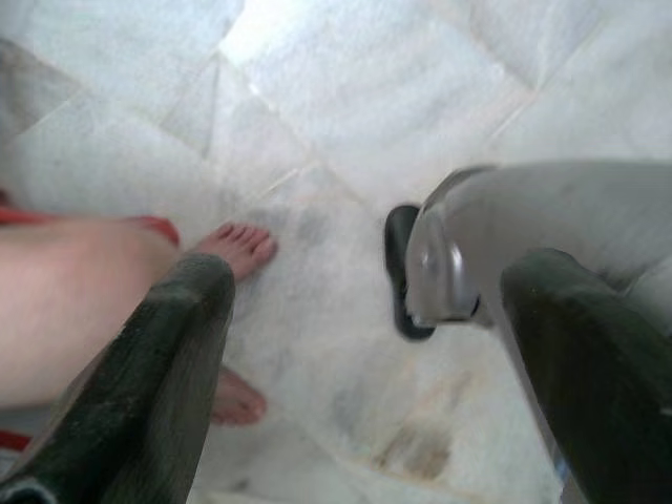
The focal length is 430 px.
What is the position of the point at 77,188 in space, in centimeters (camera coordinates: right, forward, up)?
(-37.3, 60.2, 8.7)

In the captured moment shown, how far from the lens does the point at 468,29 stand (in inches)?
22.47

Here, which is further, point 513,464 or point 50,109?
point 513,464

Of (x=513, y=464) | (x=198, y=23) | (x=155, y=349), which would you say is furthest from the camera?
(x=513, y=464)

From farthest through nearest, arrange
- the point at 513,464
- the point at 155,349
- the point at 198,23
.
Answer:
1. the point at 513,464
2. the point at 198,23
3. the point at 155,349

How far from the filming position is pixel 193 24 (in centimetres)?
56.6

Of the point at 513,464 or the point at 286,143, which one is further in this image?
the point at 513,464

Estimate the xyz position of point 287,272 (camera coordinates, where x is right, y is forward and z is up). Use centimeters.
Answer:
(-7.6, 61.6, -3.3)

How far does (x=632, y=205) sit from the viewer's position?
0.110 meters

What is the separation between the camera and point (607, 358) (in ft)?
0.207

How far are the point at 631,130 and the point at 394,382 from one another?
0.494 meters

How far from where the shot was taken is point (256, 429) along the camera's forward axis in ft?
2.136

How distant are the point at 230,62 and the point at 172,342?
58.7 cm

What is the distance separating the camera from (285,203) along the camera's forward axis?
60.2 centimetres

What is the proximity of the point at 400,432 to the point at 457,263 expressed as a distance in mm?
490

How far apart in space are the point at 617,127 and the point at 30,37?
808mm

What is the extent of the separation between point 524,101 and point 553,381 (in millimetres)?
595

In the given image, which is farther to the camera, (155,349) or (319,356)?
(319,356)

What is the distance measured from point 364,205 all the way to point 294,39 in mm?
241

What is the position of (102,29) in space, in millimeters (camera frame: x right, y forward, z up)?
(-315, 563, 292)

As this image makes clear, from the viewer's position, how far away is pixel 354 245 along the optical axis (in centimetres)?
61.3

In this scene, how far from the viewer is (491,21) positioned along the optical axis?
1.867 ft

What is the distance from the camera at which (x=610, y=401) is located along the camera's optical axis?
6.3cm
